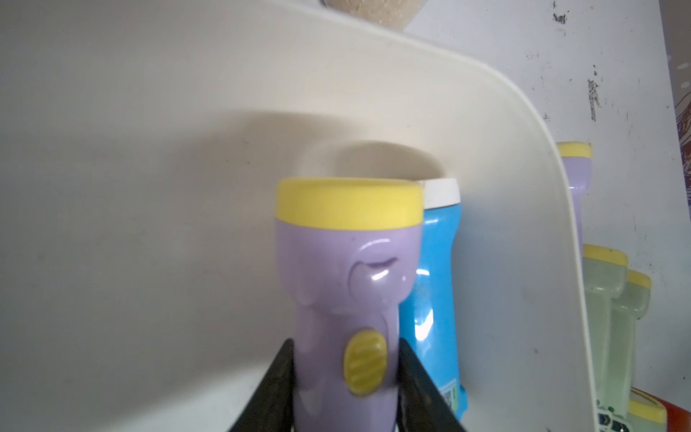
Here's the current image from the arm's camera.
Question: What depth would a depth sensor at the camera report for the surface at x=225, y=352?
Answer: Its depth is about 10.5 cm.

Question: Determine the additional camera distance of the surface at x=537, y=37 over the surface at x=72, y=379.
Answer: Depth difference is 15.2 cm.

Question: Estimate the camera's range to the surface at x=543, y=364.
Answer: 10.0 cm.

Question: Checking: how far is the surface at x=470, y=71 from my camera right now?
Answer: 7.3 cm.

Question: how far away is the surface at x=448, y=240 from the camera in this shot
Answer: Approximately 10.8 cm.

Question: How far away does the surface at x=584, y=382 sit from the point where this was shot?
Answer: 8.9 cm.

